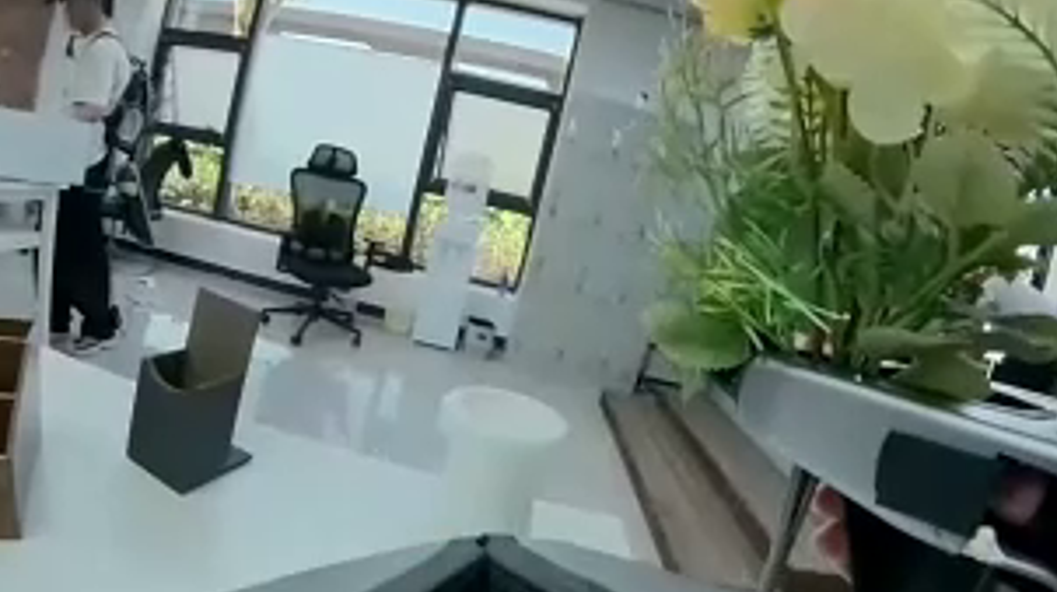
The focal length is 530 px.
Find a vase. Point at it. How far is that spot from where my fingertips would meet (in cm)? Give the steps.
Where the fingertips would meet: pixel (507, 526), depth ≈ 11.0 cm
Vase: pixel (495, 443), depth ≈ 23.9 cm
Ahead = object depth - fingertip depth = 23.9 - 11.0 = 12.9 cm
Right of the fingertips ≈ 0.3 cm
Down from the fingertips ≈ 2.0 cm
Total distance = sqrt(ahead^2 + right^2 + down^2) = sqrt(12.9^2 + 0.3^2 + 2.0^2) = 13.1 cm
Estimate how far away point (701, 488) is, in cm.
198.6
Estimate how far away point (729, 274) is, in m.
0.145
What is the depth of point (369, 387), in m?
2.557
